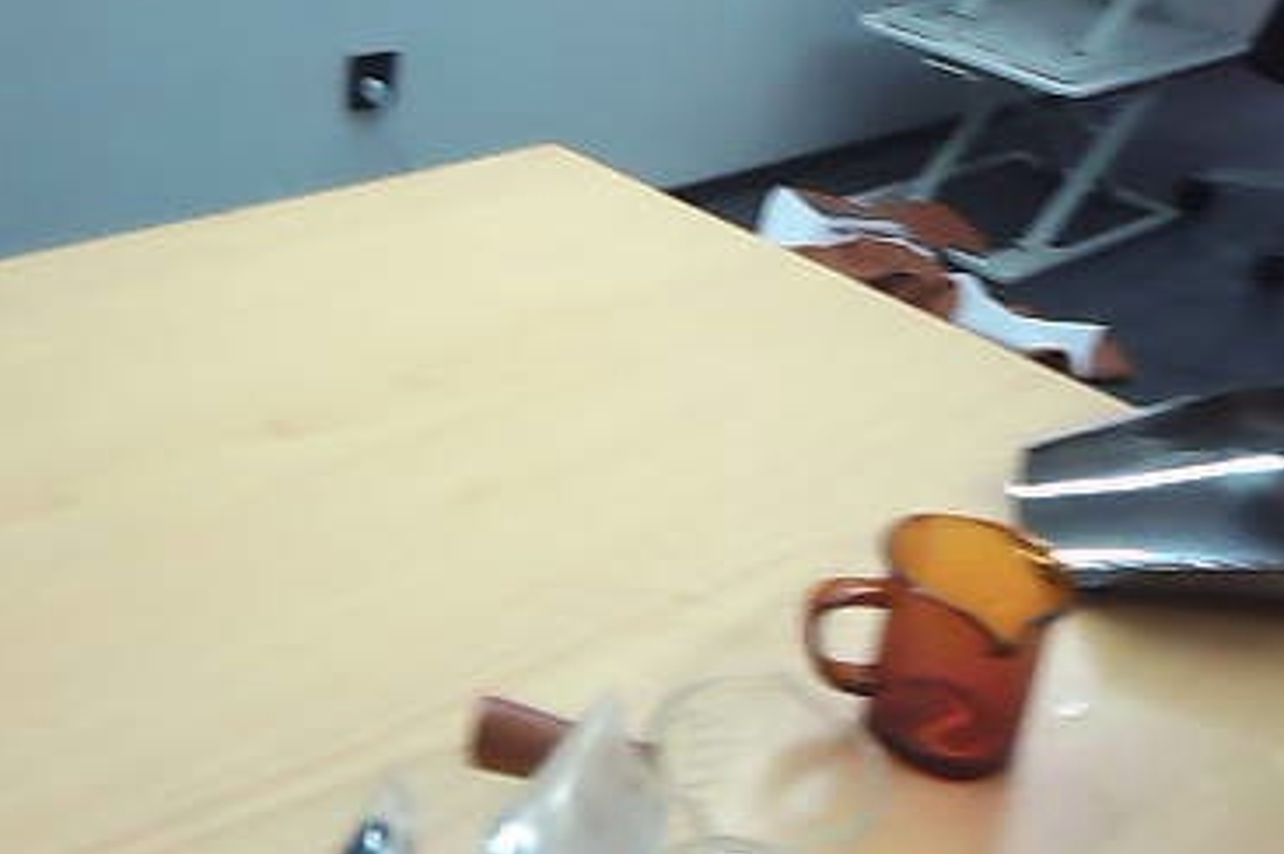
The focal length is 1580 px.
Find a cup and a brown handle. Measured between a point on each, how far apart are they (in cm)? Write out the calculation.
Cup: at (970, 593), depth ~ 47.7 cm
Brown handle: at (841, 593), depth ~ 48.3 cm
Difference in the image plane ~ 3.8 cm
Depth difference = 48.3 - 47.7 = 0.6 cm
Total distance = sqrt(difference in the image plane**2 + depth difference**2) = sqrt(3.8**2 + 0.6**2) = 3.8 cm
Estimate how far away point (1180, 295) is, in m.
2.767
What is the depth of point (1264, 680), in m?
0.553
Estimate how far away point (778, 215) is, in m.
2.728
